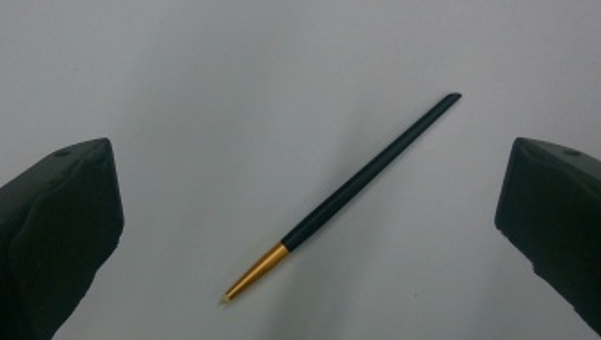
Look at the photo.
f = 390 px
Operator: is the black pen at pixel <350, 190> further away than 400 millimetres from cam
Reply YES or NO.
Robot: NO
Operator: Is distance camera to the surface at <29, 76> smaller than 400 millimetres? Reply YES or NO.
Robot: YES
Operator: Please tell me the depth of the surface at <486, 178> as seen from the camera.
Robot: approx. 186 millimetres
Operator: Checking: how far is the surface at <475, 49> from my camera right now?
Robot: approx. 194 millimetres
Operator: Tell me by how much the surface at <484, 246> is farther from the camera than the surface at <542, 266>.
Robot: approx. 103 millimetres
